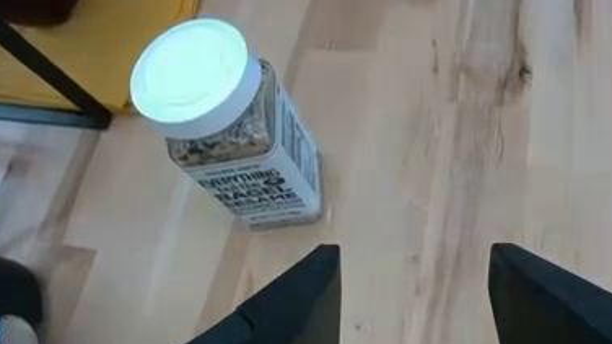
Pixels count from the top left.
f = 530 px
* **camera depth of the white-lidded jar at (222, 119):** 0.187 meters
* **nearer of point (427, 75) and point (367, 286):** Point (367, 286)
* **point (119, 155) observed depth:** 0.326 meters
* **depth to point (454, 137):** 0.267 meters
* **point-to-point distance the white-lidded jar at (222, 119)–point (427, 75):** 0.144 meters
